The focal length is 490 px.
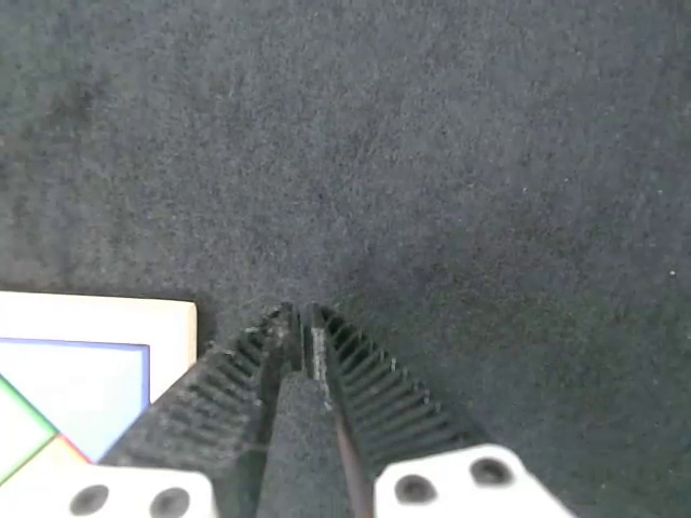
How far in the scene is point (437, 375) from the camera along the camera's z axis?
0.471ft

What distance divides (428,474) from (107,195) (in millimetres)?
109

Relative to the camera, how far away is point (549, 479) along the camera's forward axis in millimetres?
149

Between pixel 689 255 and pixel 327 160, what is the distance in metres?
0.107

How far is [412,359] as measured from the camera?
143 mm

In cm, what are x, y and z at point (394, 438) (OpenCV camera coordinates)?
(1.0, 3.3, 8.6)

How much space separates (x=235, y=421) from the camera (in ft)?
0.291

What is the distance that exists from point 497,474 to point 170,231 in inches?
4.00

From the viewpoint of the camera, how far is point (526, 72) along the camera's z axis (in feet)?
0.434

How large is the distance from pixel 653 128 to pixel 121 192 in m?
0.147

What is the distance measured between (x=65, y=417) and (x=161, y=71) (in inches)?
3.90

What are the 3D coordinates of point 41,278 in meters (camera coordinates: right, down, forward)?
(-0.083, 0.008, 0.138)

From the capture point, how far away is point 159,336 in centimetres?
13.8

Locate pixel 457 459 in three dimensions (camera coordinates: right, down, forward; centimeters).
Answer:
(1.9, 3.3, 7.9)

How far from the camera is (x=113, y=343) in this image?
0.449ft

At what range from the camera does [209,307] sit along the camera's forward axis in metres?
0.140

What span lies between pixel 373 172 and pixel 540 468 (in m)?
0.102

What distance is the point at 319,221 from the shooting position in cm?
13.7
